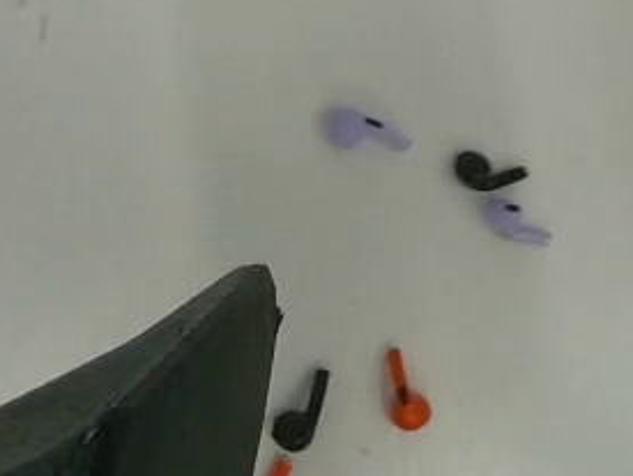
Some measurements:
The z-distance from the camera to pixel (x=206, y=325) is 11.8 centimetres.
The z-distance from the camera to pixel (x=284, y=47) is 36.6 centimetres.
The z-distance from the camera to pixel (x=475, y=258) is 37.3 centimetres.
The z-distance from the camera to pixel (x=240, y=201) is 35.9 centimetres.
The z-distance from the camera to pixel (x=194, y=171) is 35.7 centimetres.
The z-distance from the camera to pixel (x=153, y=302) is 35.2 centimetres.
